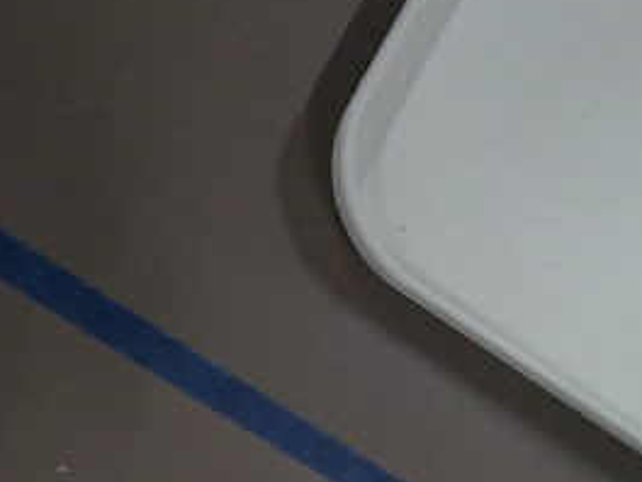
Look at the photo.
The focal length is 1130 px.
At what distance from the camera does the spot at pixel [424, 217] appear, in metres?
0.30 metres.
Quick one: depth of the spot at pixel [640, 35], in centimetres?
34 centimetres.
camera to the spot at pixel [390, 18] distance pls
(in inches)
12 inches.
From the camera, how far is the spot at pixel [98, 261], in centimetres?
26 centimetres.
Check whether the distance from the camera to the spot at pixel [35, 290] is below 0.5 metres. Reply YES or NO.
YES.
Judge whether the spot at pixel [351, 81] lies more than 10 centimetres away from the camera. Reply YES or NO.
YES.
